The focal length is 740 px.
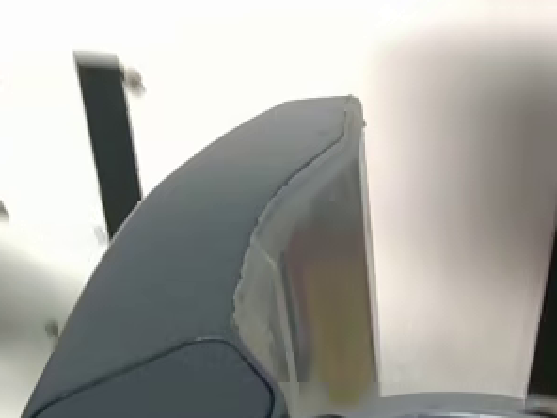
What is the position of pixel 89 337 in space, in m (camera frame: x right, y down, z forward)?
(-0.020, 0.014, 0.081)

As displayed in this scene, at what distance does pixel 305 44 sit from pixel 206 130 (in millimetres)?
57

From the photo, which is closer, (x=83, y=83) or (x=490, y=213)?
(x=490, y=213)

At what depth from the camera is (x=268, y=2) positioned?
0.261 m

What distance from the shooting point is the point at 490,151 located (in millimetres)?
267

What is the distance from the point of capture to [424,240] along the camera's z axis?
0.294m

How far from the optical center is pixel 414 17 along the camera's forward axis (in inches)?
9.81

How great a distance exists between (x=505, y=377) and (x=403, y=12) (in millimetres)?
168

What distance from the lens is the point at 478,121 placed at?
26.2 centimetres

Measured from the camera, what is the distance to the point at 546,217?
0.274m

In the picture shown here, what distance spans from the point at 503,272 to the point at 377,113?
8.4cm

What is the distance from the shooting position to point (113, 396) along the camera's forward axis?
0.242ft

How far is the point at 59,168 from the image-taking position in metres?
0.326

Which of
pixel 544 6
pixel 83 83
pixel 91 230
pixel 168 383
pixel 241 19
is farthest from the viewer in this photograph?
pixel 91 230

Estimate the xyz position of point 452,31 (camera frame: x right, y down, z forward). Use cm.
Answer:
(6.0, -6.2, 24.8)

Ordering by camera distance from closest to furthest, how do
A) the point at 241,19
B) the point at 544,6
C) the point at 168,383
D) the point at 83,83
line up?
the point at 168,383, the point at 544,6, the point at 241,19, the point at 83,83

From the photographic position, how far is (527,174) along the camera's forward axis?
0.267 meters

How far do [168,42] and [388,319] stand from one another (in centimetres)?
14.7

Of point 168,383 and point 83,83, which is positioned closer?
point 168,383

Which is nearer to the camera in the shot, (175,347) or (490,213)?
(175,347)

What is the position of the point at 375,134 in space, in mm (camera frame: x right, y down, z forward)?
(37, -28, 276)

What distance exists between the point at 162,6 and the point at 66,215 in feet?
0.370

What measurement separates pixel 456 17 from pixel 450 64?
0.68 inches
